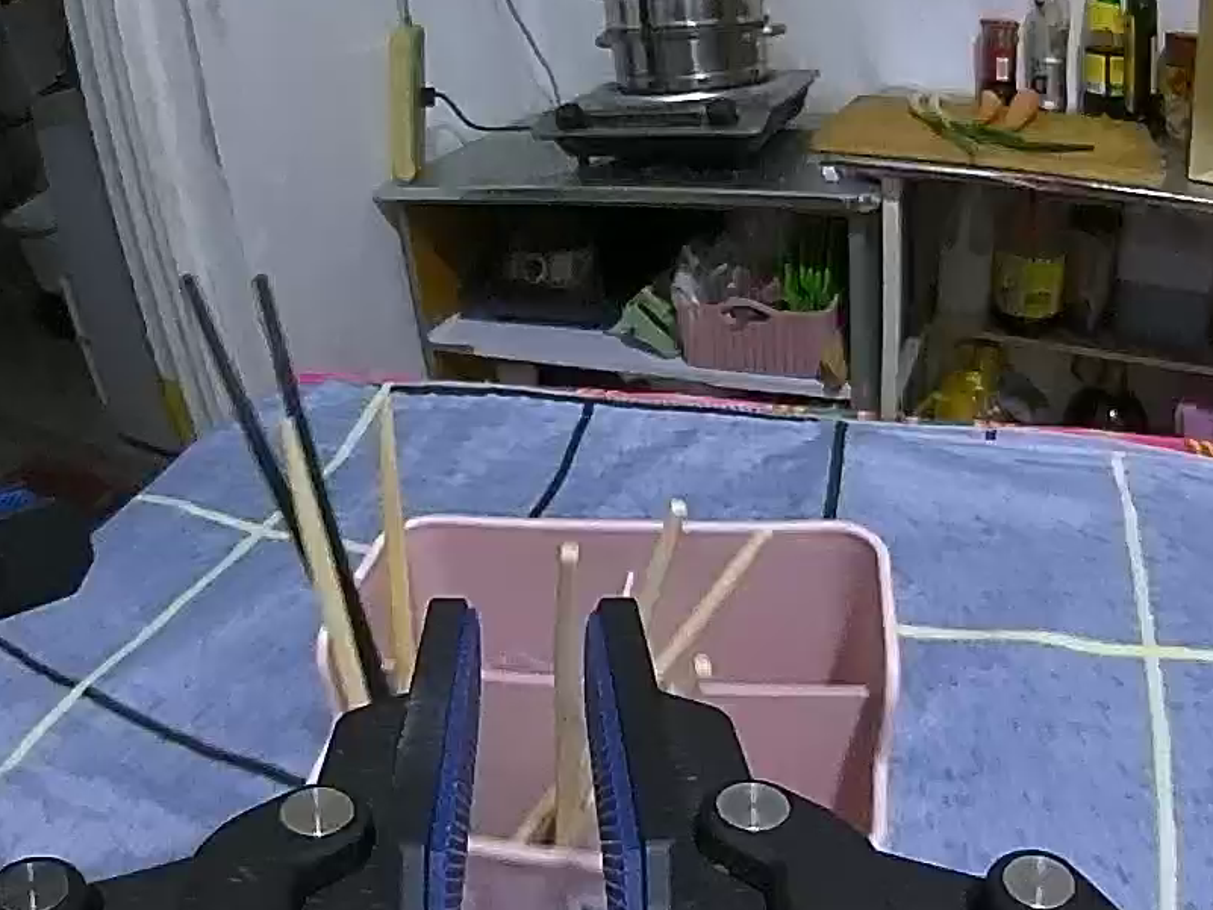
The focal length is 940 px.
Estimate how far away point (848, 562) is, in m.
0.248
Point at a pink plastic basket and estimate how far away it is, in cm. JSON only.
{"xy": [736, 332], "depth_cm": 121.9}
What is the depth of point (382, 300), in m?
1.444
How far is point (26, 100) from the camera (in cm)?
265.7
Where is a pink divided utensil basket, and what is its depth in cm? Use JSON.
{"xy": [803, 647], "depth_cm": 26.6}
